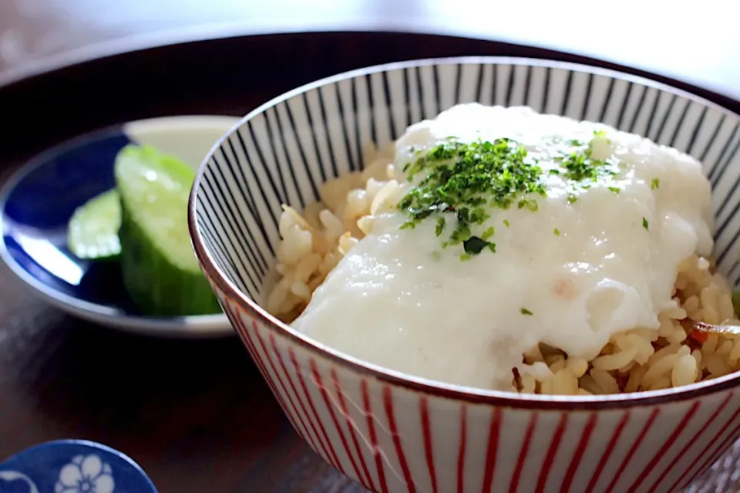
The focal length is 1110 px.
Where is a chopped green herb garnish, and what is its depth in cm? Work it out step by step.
Position in the image: (490, 184)
Endpoints: (398, 204), (617, 161)
Span in pixels = sqrt((617 - 398)^2 + (204 - 161)^2) = 223 px
True span: about 4.4 cm
Depth = focal length * true span / span in pixels = 1110 * 4.4 / 223 = 21.9 cm
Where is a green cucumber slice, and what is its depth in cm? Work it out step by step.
Position in the image: (158, 234)
Endpoints: (141, 146), (175, 315)
Span in pixels = sqrt((175 - 141)^2 + (315 - 146)^2) = 172 px
True span: about 4.6 cm
Depth = focal length * true span / span in pixels = 1110 * 4.6 / 172 = 29.7 cm
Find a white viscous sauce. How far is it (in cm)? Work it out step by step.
Position in the image: (524, 265)
Endpoints: (305, 332), (709, 190)
Span in pixels = sqrt((709 - 305)^2 + (332 - 190)^2) = 428 px
True span: about 7.9 cm
Depth = focal length * true span / span in pixels = 1110 * 7.9 / 428 = 20.5 cm
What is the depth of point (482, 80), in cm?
27.2
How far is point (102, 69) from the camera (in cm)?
36.7
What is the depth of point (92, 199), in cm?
34.1
